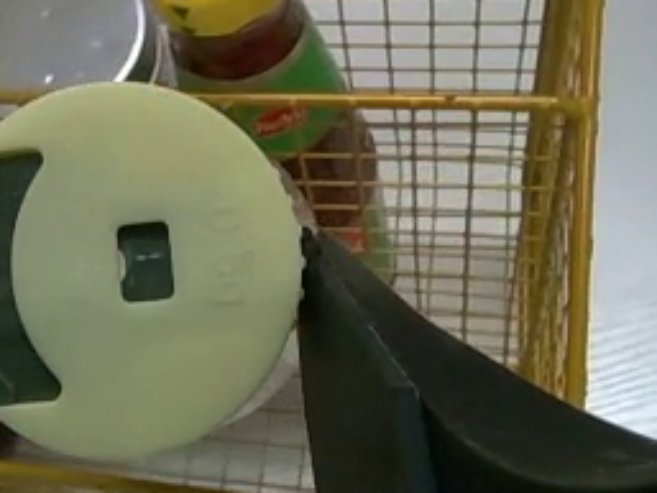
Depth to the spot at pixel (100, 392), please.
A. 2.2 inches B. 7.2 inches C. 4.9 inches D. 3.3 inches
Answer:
C
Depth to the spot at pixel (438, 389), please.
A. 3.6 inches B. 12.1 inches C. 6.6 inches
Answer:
A
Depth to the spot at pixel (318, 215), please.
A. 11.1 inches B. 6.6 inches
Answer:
A
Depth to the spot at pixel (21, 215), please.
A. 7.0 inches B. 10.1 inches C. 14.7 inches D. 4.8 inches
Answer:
D
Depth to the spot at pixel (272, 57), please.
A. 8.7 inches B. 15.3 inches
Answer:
A
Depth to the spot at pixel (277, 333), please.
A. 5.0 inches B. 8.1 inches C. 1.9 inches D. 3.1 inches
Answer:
A
